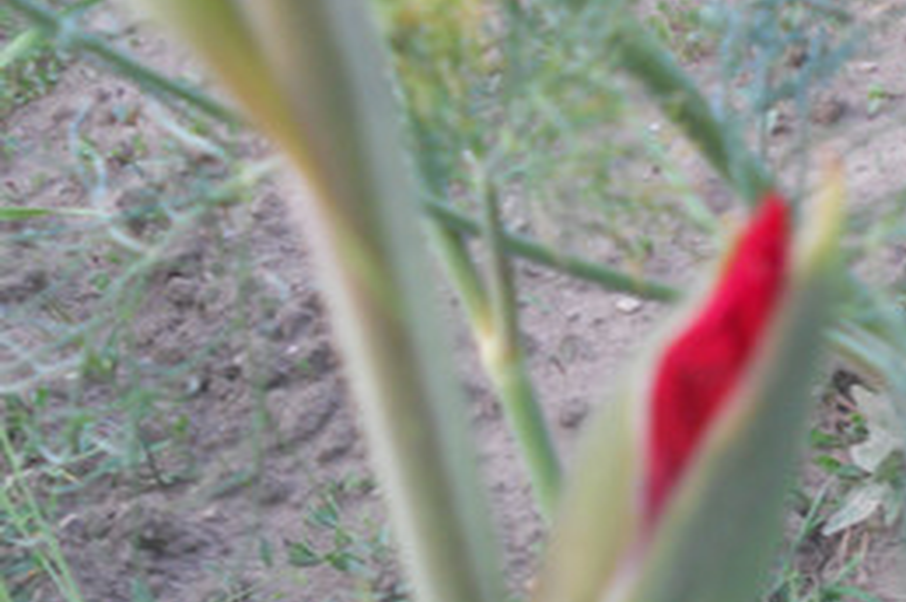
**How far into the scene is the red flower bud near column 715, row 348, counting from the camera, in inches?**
About 8.2 inches

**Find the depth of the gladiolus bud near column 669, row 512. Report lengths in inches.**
About 8.3 inches

